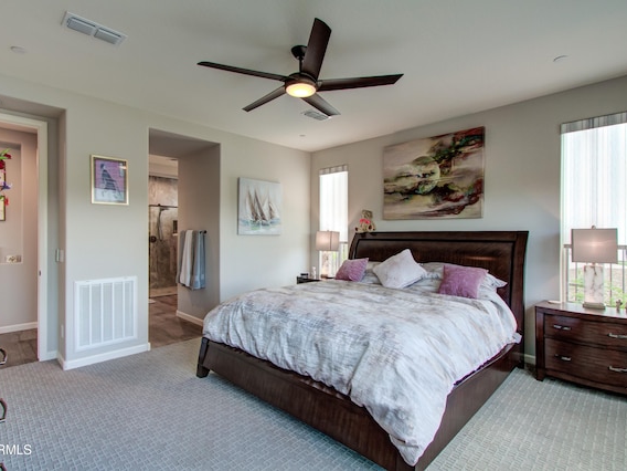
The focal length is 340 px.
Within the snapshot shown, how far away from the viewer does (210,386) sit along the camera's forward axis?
3.15 meters

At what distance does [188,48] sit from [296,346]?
2.49m

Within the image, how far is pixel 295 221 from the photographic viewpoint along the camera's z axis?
5.92 meters

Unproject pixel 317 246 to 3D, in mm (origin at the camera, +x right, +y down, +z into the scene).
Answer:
(59, 171, 5545)

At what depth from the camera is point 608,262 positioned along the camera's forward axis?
10.0 ft

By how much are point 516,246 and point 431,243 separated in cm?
97

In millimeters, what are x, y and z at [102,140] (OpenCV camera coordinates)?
(-2347, -1046, 3731)

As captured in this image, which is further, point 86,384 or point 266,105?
point 266,105

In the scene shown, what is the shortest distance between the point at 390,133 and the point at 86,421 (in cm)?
475

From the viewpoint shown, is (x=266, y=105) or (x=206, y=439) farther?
(x=266, y=105)

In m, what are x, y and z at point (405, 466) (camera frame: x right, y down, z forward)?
(0.50, 1.25, 1.86)

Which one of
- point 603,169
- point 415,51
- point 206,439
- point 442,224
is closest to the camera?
point 206,439

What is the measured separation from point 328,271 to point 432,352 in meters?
3.90

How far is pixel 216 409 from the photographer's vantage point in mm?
2731

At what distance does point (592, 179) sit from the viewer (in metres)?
3.47

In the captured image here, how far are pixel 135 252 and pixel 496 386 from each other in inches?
158

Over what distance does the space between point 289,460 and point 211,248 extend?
3.49m

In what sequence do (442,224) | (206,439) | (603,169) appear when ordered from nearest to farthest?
(206,439)
(603,169)
(442,224)

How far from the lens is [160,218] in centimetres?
789

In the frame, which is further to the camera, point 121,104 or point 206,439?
point 121,104

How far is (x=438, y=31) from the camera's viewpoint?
252 cm

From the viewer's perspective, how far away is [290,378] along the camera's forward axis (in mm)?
2526

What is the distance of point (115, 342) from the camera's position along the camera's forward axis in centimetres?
384
